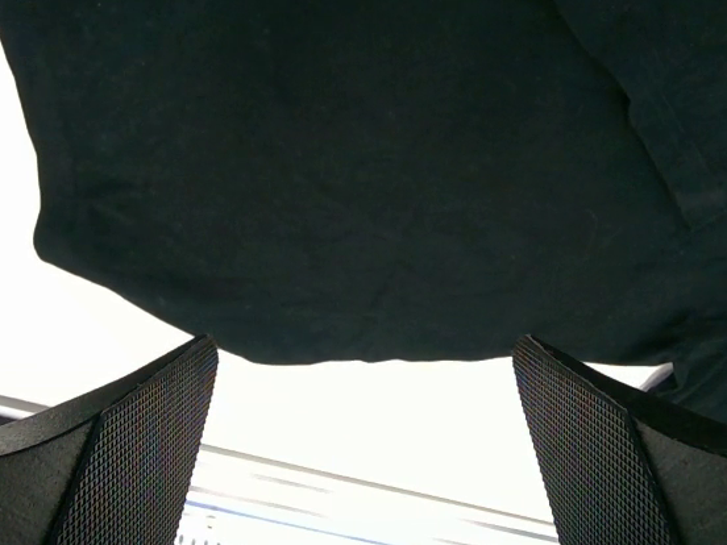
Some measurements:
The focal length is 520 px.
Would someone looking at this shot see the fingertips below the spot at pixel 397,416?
no
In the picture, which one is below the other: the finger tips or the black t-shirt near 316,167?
the finger tips
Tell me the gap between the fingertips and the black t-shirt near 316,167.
17.4 cm
